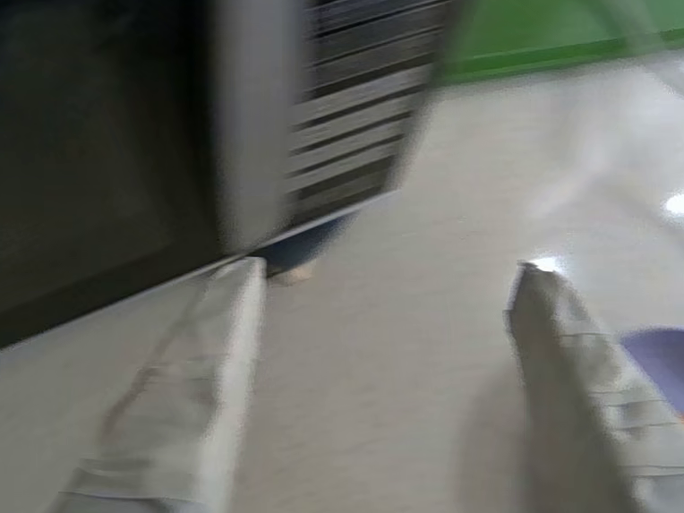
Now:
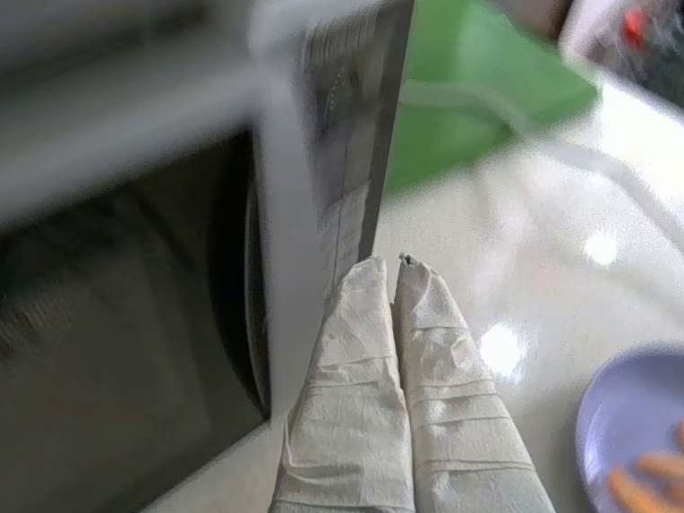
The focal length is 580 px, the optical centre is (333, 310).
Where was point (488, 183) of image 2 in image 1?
[581, 99]
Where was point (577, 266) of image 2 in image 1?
[644, 219]
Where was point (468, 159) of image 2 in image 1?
[565, 67]
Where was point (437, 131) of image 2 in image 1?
[547, 21]
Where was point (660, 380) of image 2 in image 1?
[682, 365]
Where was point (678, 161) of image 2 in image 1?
out of view
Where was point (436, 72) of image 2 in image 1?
out of view
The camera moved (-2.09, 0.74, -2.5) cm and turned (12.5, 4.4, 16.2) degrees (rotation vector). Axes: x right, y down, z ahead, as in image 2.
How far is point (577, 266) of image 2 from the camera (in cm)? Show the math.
In image 1: (644, 219)
Lens distortion: small
Corrected for the turn = (644, 219) rotated by (-12.5, -4.4, -16.2) degrees = (565, 274)
Disparity in x = 565 - 577 = -12 px
Pixels from centre = 565 - 333 = 232 px
Depth = (focal length * move right - pixels from centre * move ahead) / disparity = (580 * (-2.09) - 232 * (-2.5)) / (-12) = (-1212.2 - (-580)) / (-12) = -632.2 / (-12) = 52.7 cm
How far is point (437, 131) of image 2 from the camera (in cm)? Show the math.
In image 1: (547, 21)
Lens distortion: small
Corrected for the turn = (547, 21) rotated by (-12.5, -4.4, -16.2) degrees = (420, 132)
Disparity in x = 420 - 437 = -17 px
Pixels from centre = 420 - 333 = 87 px
Depth = (focal length * move right - pixels from centre * move ahead) / disparity = (580 * (-2.09) - 87 * (-2.5)) / (-17) = (-1212.2 - (-217.5)) / (-17) = -994.7 / (-17) = 58.5 cm
